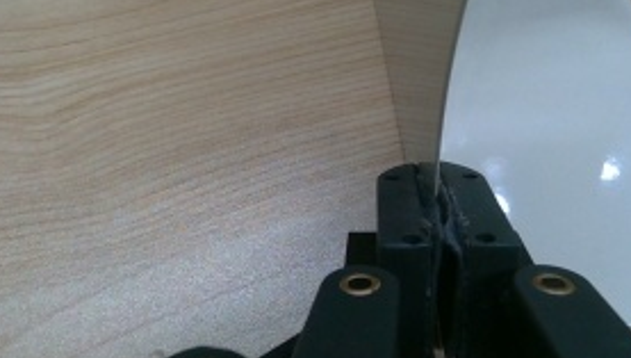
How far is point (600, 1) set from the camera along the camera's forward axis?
154mm

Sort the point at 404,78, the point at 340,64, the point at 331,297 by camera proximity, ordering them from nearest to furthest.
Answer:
the point at 331,297, the point at 404,78, the point at 340,64

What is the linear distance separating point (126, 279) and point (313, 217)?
0.04m

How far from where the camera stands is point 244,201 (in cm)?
11.9

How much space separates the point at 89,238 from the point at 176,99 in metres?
0.04

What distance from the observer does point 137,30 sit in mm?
149

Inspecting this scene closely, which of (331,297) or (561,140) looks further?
(561,140)

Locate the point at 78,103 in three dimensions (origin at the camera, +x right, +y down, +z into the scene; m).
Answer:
(-0.060, -0.019, 0.135)

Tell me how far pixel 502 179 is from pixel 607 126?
37 mm

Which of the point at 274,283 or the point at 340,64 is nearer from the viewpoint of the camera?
the point at 274,283

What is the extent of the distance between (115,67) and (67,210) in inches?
1.73

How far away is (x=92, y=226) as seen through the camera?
11.7cm

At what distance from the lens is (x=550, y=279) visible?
0.218ft

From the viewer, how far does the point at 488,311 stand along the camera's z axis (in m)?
0.07

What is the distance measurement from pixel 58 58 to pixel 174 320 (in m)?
0.08

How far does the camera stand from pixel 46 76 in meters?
0.14

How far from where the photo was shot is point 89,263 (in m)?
0.11

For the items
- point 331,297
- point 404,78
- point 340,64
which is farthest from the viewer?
point 340,64

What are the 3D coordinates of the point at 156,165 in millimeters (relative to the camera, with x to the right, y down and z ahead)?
(-38, -3, 125)

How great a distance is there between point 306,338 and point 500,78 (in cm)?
10.6

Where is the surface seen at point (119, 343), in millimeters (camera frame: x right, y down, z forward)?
(-38, 32, 103)

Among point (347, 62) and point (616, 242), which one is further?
point (347, 62)

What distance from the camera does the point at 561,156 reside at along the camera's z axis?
12.3 centimetres
